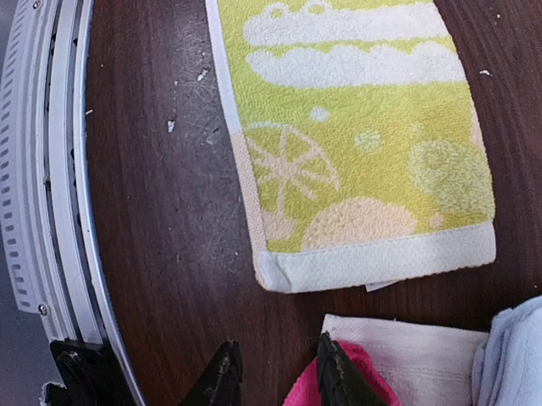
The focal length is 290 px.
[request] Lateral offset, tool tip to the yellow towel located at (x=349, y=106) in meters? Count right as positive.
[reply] +0.034
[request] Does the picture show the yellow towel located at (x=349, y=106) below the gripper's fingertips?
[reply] no
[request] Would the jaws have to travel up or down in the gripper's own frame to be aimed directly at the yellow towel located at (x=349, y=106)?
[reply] up
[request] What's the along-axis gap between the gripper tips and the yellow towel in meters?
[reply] 0.078
